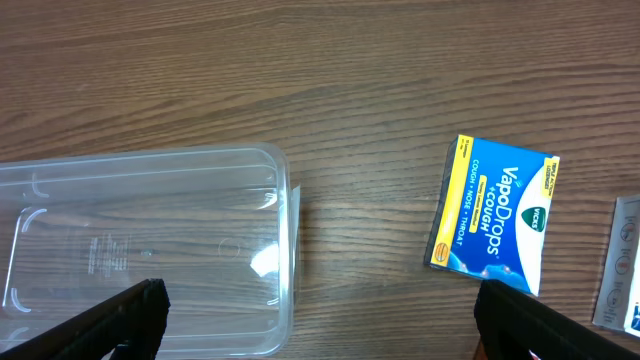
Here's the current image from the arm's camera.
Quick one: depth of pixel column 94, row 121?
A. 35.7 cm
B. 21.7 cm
A
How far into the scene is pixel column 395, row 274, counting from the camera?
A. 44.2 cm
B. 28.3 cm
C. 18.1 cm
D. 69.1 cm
B
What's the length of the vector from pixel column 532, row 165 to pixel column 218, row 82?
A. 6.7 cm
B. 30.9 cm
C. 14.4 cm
B
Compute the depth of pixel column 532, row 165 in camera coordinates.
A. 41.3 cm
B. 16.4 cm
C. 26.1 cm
C
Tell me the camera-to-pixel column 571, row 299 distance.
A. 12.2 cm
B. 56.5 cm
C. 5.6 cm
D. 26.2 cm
D
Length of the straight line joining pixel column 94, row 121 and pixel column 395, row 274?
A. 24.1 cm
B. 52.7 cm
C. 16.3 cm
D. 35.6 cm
D
